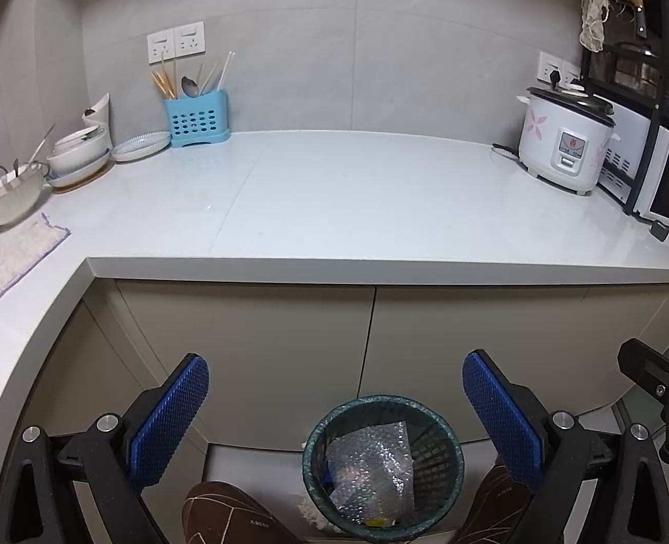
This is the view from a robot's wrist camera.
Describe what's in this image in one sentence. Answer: A gripper with two blue textured pads is held in front of a curved white kitchen counter with dishes, a utensil basket and a rice cooker on it, and a lined trash bin on the floor below.
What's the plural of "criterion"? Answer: Criteria
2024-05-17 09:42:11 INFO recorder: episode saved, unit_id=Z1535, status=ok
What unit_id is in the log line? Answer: The unit_id is Z1535.
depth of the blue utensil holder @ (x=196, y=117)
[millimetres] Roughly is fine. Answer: 663
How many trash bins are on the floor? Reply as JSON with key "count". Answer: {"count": 1}
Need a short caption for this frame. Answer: Gripper facing a curved kitchen counter
